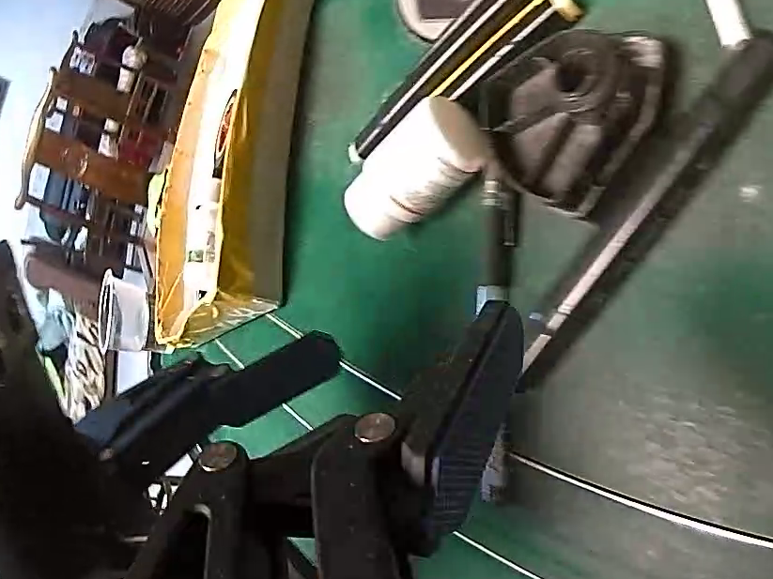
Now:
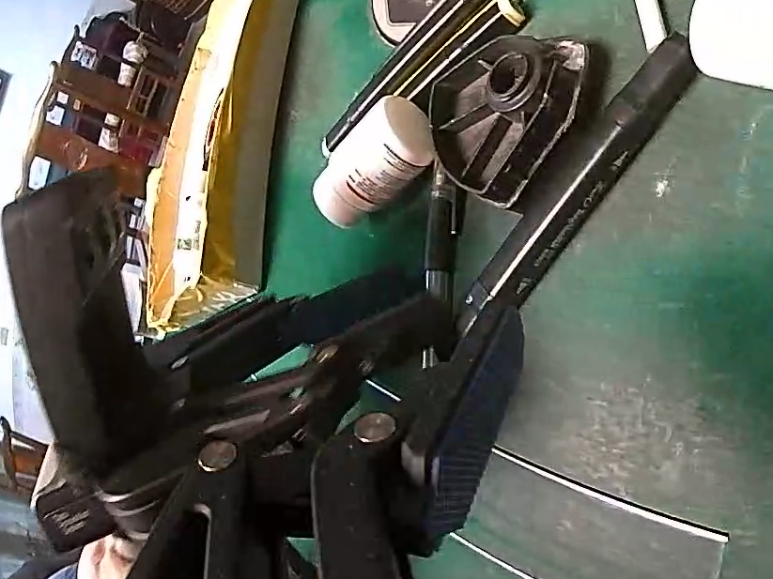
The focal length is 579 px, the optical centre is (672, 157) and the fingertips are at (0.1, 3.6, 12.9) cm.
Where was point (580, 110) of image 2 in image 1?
[659, 110]
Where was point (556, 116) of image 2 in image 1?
[630, 117]
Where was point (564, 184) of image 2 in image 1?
[642, 190]
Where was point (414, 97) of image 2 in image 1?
[458, 97]
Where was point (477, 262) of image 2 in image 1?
[540, 275]
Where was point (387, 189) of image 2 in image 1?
[433, 197]
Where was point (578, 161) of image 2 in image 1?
[657, 165]
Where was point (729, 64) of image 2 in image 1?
out of view
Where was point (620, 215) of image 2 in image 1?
[704, 223]
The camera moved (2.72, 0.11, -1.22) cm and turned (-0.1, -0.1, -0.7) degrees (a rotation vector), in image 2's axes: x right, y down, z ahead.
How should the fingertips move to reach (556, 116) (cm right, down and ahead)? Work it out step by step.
In image 1: (630, 117)
Lens distortion: small
Corrected for the turn = (630, 117) rotated by (0.1, 0.1, 0.7) degrees = (632, 115)
Disparity in x = 632 - 556 = 76 px
Pixels from centre = 632 - 672 = -40 px
Depth = (focal length × move right - pixels from centre × move ahead) / disparity = (579 × 2.72 - (-40) × (-1.22)) / 76 = (1574.88 - 48.8) / 76 = 1526.08 / 76 = 20.1 cm
Right of the camera = (x - centre x) × depth / focal length = (556 - 672) × 20.1 / 579 = -4.0 cm
Down from the camera = (y - centre y) × depth / focal length = (116 - 157) × 20.1 / 579 = -1.4 cm
From the fingertips = (right, down, depth) - fingertips = (-4.0, -1.4, 20.1) - (0.1, 3.6, 12.9) = (-4.1, -5.0, 7.2) cm
Between the fingers? no
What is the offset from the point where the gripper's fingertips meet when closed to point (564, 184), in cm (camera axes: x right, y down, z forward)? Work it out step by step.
In image 1: (642, 190)
Lens distortion: small
Corrected for the turn = (642, 190) rotated by (0.1, 0.1, 0.7) degrees = (643, 189)
Disparity in x = 643 - 564 = 79 px
Pixels from centre = 643 - 672 = -29 px
Depth = (focal length × move right - pixels from centre × move ahead) / disparity = (579 × 2.72 - (-29) × (-1.22)) / 79 = (1574.88 - 35.38) / 79 = 1539.5 / 79 = 19.5 cm
Right of the camera = (x - centre x) × depth / focal length = (564 - 672) × 19.5 / 579 = -3.6 cm
Down from the camera = (y - centre y) × depth / focal length = (184 - 157) × 19.5 / 579 = 0.9 cm
From the fingertips = (right, down, depth) - fingertips = (-3.6, 0.9, 19.5) - (0.1, 3.6, 12.9) = (-3.7, -2.7, 6.6) cm
Between the fingers? no
